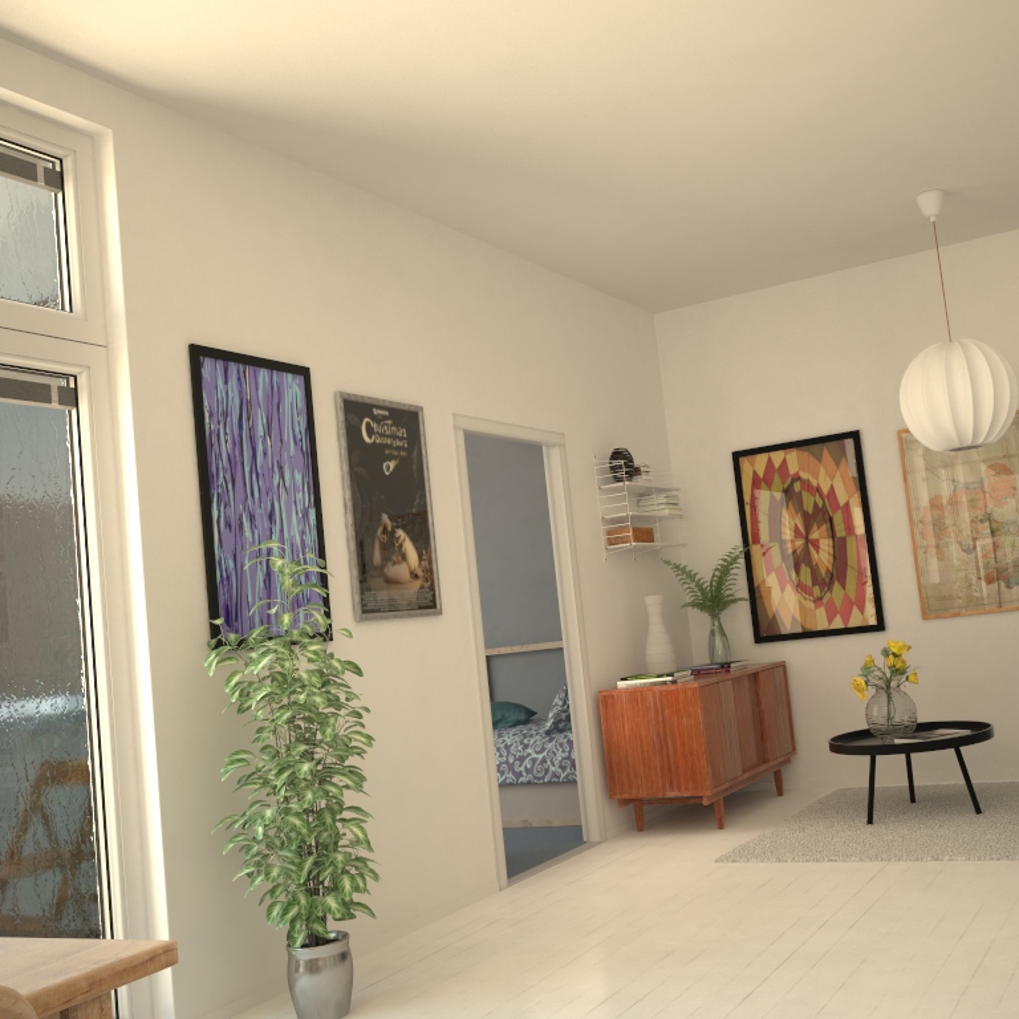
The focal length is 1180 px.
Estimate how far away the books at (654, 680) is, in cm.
588.3
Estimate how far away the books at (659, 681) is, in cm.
587.8
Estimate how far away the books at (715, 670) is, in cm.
642.9
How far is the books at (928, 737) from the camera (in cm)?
538.2
